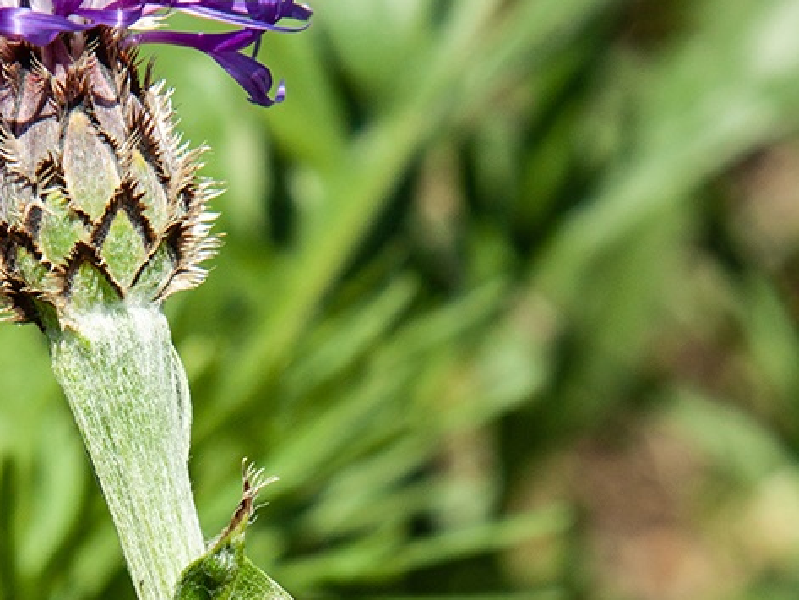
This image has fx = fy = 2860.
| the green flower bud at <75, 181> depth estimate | 0.221 meters. |
